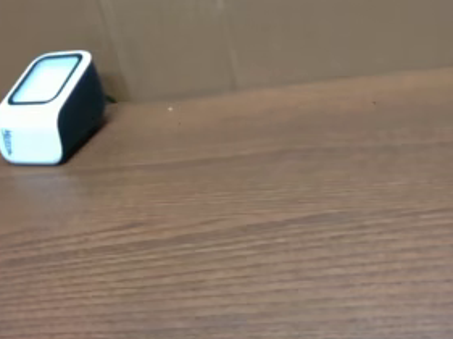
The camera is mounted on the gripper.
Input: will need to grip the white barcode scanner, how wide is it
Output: Around 143mm, I'd say.
